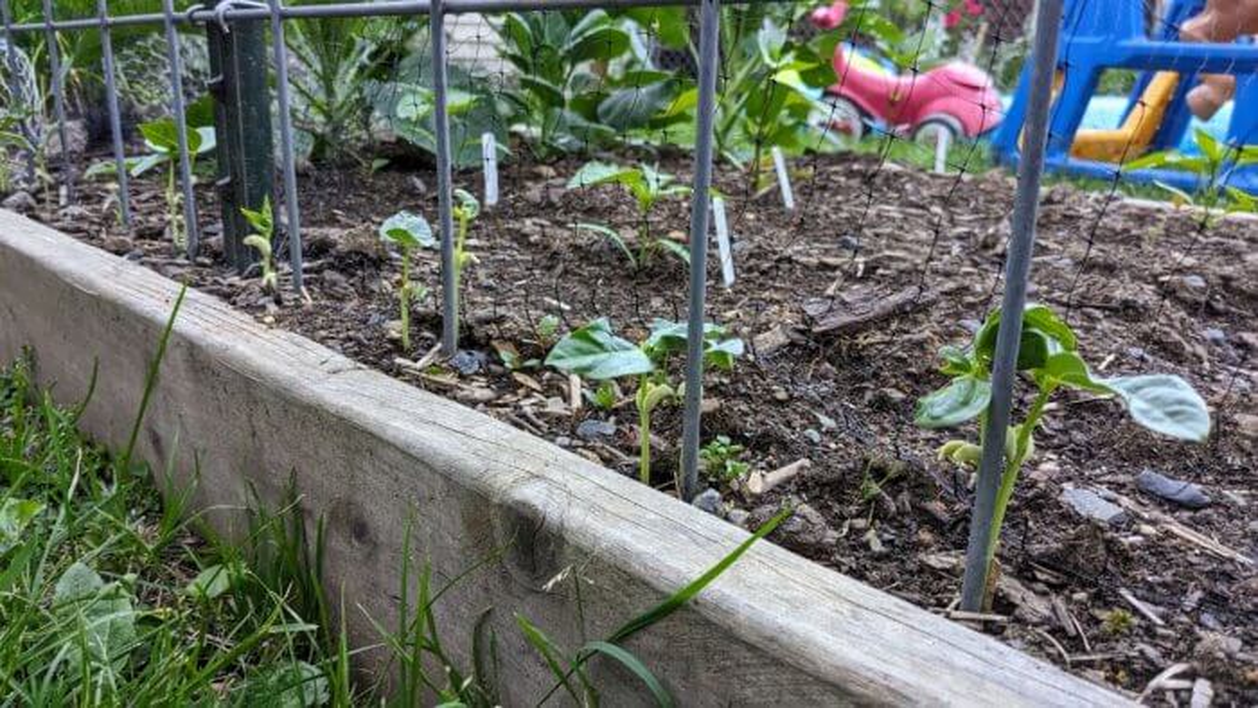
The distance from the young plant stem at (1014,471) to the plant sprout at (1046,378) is 4.8 centimetres.
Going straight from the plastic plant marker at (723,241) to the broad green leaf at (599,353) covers 38.3 centimetres.
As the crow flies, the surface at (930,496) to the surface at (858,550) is 6.8 centimetres.
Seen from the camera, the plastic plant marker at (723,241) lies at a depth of 109.1 centimetres.
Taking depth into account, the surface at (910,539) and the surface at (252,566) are 39.0 centimetres apart.
